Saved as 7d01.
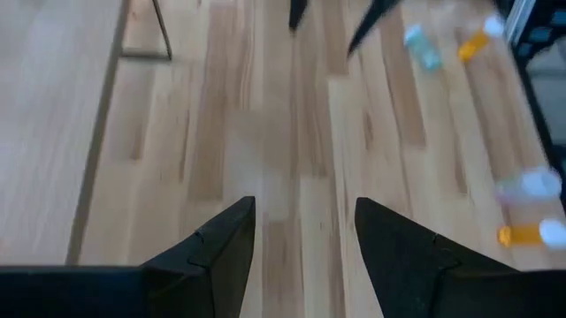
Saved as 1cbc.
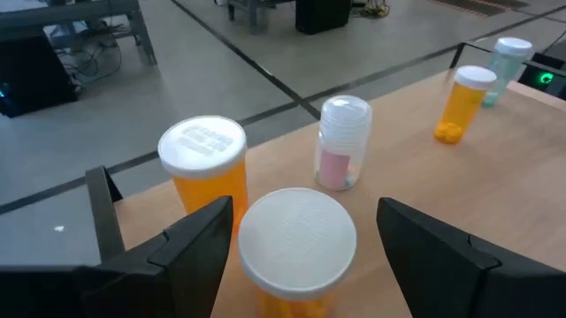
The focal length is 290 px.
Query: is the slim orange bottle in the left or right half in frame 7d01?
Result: Right
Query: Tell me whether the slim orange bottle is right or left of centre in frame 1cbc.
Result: Right
